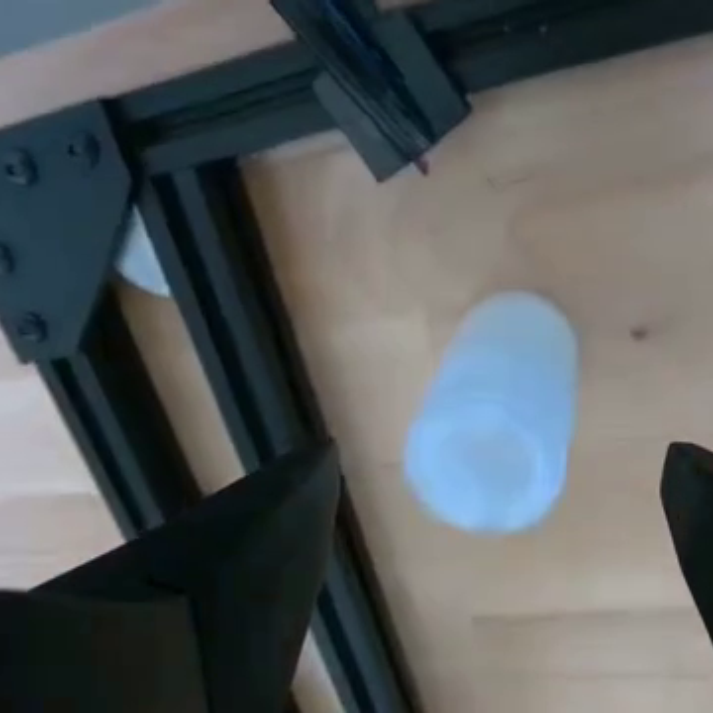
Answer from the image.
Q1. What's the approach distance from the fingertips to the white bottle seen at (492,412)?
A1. 1.1 centimeters

